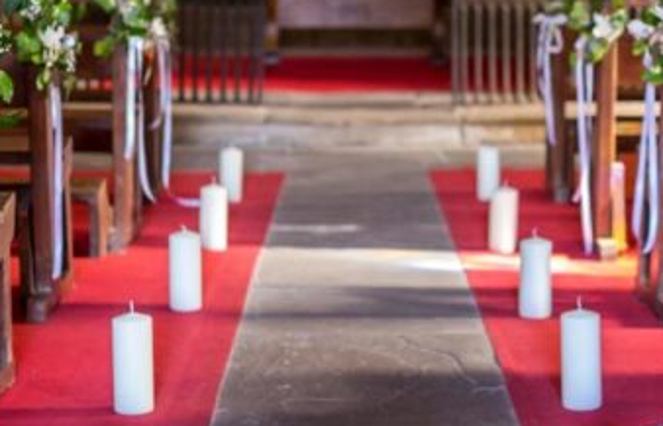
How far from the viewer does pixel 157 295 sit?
582cm

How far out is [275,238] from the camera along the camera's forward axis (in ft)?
22.3

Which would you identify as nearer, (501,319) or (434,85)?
(501,319)

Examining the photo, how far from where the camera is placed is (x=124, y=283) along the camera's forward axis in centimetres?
599

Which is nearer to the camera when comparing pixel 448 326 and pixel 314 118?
pixel 448 326

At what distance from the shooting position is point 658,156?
232 inches

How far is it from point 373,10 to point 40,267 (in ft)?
26.8

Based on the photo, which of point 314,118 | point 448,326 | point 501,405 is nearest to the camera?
point 501,405

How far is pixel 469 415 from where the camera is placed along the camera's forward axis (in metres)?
4.38

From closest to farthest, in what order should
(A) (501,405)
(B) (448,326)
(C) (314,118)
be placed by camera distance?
(A) (501,405) < (B) (448,326) < (C) (314,118)

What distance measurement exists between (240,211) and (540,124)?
2.66 metres

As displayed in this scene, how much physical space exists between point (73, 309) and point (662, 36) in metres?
2.07

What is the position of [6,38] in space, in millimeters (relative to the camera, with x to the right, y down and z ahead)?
(-911, -490, 4844)

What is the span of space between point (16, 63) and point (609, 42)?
217 centimetres

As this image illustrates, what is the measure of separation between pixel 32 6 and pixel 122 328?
1.55 meters

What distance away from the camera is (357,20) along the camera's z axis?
13367 millimetres

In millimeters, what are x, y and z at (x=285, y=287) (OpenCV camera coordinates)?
(-157, 254, 5913)

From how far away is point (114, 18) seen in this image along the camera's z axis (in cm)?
685

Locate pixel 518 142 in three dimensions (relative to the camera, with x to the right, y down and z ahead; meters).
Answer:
(1.03, -0.39, 9.52)

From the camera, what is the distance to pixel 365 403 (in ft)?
14.8

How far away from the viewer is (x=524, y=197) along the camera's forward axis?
7.95 meters

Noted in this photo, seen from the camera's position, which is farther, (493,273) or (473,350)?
(493,273)

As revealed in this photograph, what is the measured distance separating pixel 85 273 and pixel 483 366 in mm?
1822
